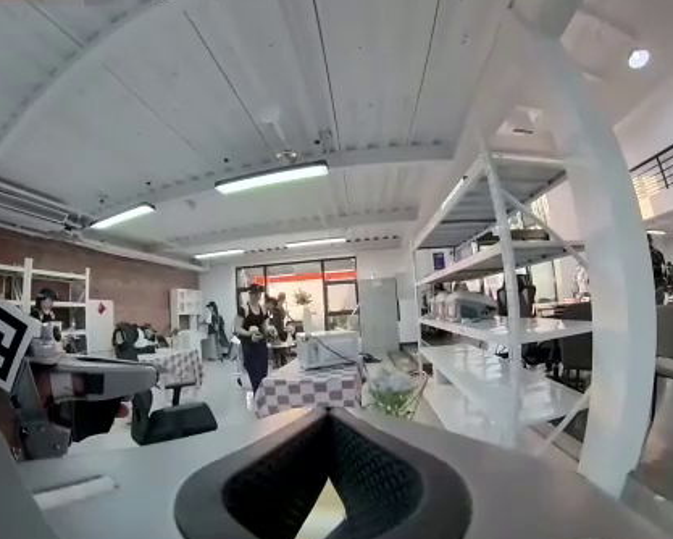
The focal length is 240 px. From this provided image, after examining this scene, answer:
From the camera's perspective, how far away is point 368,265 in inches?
182.94

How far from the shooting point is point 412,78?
160.3cm

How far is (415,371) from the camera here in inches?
144.31

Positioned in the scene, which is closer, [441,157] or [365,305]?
[441,157]

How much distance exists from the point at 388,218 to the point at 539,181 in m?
3.175

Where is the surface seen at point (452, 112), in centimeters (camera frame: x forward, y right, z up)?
(195.5, 107.7, 147.1)

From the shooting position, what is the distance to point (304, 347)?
5.573 feet

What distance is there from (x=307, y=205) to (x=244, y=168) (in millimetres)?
1375

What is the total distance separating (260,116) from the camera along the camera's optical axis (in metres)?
1.607

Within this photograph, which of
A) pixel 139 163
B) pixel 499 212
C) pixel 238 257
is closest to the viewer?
pixel 499 212

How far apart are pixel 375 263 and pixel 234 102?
356.0 cm

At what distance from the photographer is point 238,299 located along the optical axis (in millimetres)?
4464

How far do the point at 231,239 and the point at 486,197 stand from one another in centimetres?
415.4

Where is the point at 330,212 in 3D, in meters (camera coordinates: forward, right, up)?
(4.252, -0.112, 1.012)

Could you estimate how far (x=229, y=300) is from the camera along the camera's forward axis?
14.586ft

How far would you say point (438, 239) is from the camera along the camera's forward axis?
2403 mm

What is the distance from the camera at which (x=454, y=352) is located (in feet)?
8.015

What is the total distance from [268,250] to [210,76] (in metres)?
3.321

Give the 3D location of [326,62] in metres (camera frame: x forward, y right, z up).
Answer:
(1.446, -0.059, 1.467)

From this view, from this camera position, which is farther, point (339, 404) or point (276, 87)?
point (276, 87)

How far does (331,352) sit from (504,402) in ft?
3.863

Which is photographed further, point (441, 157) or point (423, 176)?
point (423, 176)

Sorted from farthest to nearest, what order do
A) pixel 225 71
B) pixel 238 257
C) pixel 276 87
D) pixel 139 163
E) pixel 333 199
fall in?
pixel 238 257
pixel 333 199
pixel 139 163
pixel 276 87
pixel 225 71
